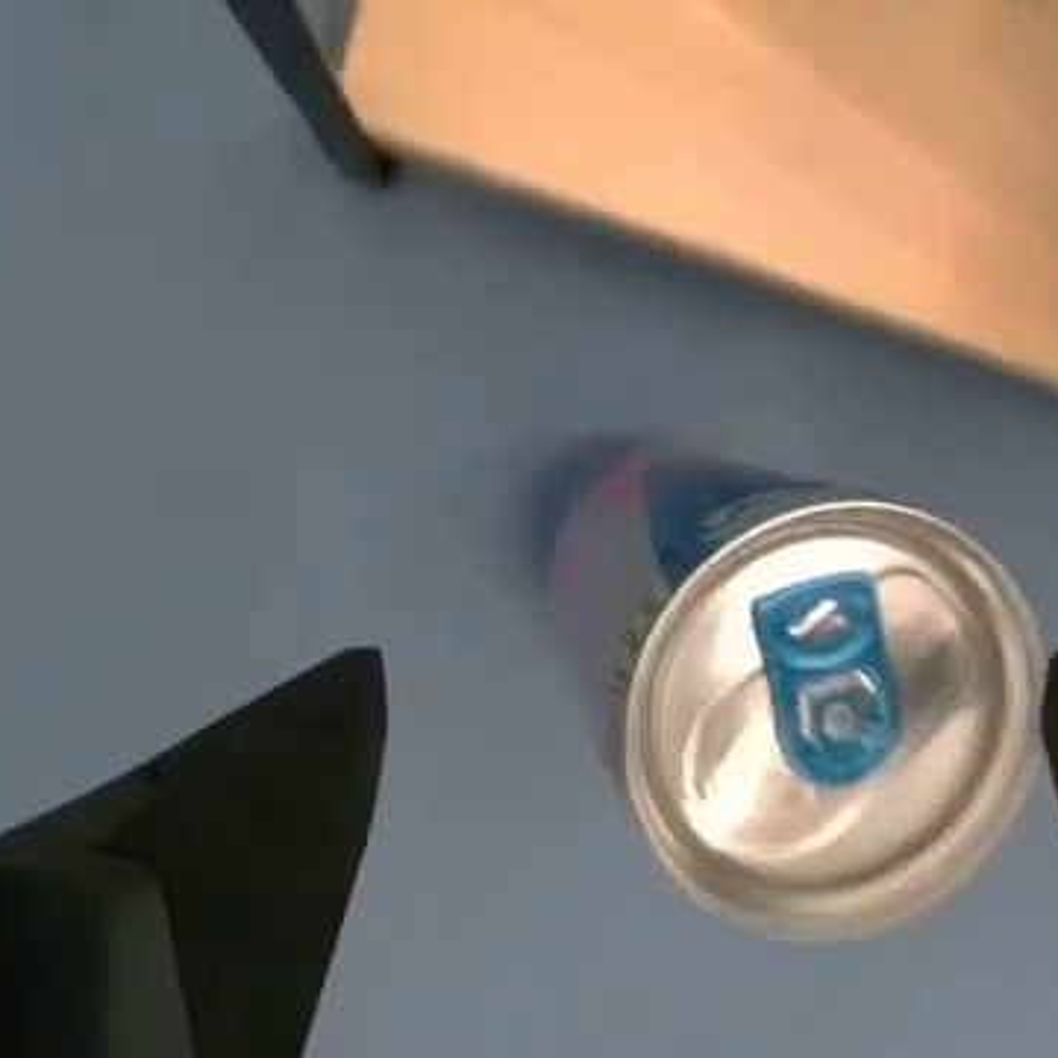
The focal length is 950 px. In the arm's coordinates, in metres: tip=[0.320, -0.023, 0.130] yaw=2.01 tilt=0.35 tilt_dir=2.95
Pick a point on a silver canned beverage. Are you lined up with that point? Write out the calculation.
Silver canned beverage: at (806, 633)
Where the gripper would land: (686, 666)
Error right in the picture ≈ 0.016 m
Error up in the picture ≈ 0.004 m
Picture right, in the arm's axes = (cos(yaw), sin(yaw)) = (cos(2.01), sin(2.01)) = (-0.425, 0.905)
Picture up, in the arm's axes = (-sin(yaw), cos(yaw)) = (-0.905, -0.425)
Move = error right × picture right + error up × picture up = 0.016 × (-0.425, 0.905) + 0.004 × (-0.905, -0.425) = (-0.010, 0.013) m
Goal = tip + move = (0.320, -0.023) + (-0.010, 0.013) = (0.310, -0.010) m
Length of the move = √((-0.010)² + 0.013²) = 0.016 m
Lined up (within 0.02 m)? 0.016 < 0.02, so yes
